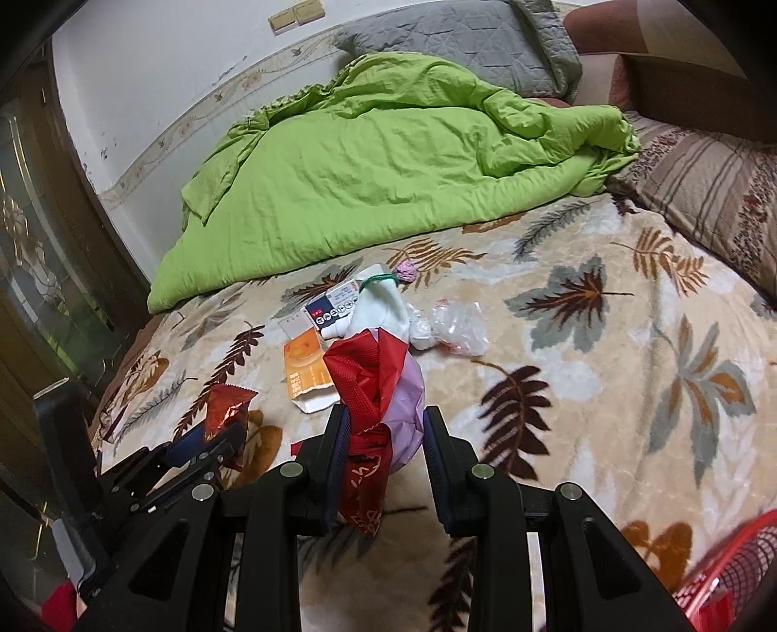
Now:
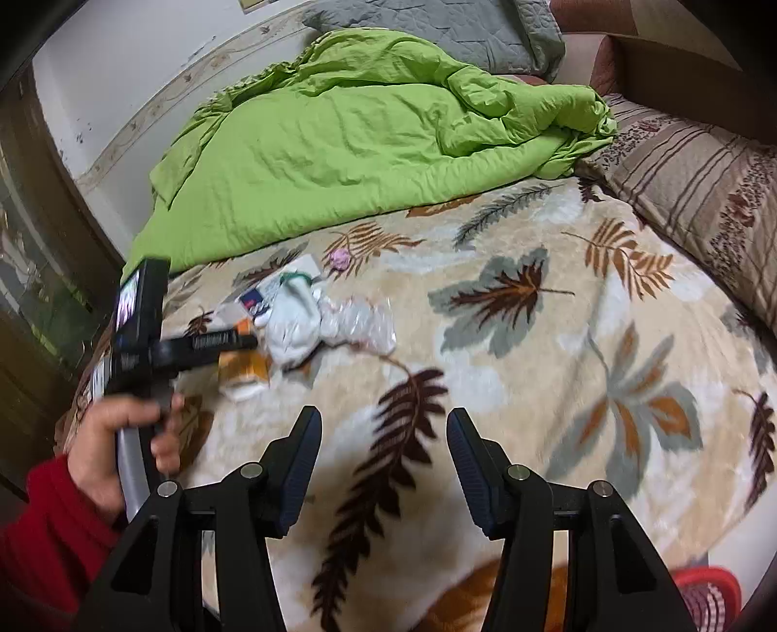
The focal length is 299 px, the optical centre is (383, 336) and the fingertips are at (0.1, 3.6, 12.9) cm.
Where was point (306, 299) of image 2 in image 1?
[395, 302]
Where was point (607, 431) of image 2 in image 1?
[685, 406]
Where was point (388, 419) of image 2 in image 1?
[496, 416]
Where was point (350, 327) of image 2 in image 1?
[448, 328]
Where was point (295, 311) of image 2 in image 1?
[381, 316]
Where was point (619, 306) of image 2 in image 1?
[674, 301]
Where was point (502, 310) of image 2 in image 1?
[576, 312]
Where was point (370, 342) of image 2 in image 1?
[463, 344]
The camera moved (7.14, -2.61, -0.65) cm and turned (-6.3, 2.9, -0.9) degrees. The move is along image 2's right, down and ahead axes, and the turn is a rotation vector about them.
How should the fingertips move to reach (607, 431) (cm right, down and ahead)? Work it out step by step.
In image 1: (685, 406)
Lens distortion: too large to triangulate
Depth ≈ 16.1 cm
Right of the camera ≈ 16.0 cm
Down from the camera ≈ 6.8 cm
From the fingertips = (right, down, depth) − fingertips = (16.0, 6.8, 16.1) − (0.1, 3.6, 12.9) = (15.9, 3.2, 3.2) cm
Would closing now pinch that exact spot? no
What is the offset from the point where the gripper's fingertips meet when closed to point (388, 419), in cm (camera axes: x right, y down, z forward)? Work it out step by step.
In image 1: (496, 416)
Lens distortion: too large to triangulate
Depth ≈ 22.9 cm
Right of the camera = (x − centre x) × depth / focal length = (388 − 383) × 22.9 / 299 = 0.4 cm
Down from the camera = (y − centre y) × depth / focal length = (419 − 336) × 22.9 / 299 = 6.4 cm
From the fingertips = (right, down, depth) − fingertips = (0.4, 6.4, 22.9) − (0.1, 3.6, 12.9) = (0.3, 2.8, 10.0) cm
Would closing now pinch that exact spot? no
